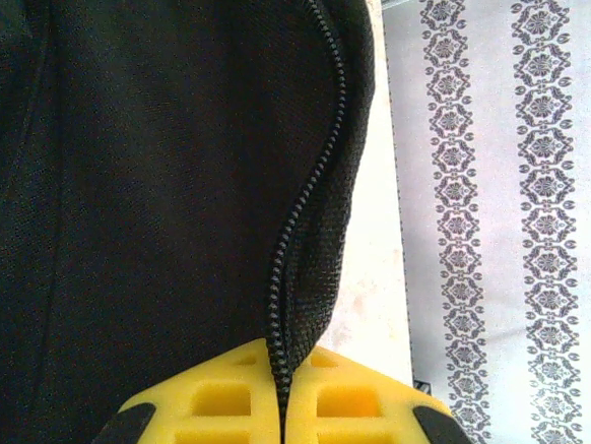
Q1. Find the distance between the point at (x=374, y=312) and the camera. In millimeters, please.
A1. approximately 602 mm

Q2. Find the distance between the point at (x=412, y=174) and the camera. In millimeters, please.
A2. approximately 732 mm

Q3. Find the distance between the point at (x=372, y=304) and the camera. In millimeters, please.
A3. approximately 596 mm

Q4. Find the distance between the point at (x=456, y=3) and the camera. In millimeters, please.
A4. approximately 640 mm

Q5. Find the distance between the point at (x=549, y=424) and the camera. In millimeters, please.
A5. approximately 672 mm

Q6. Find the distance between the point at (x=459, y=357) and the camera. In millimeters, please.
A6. approximately 743 mm

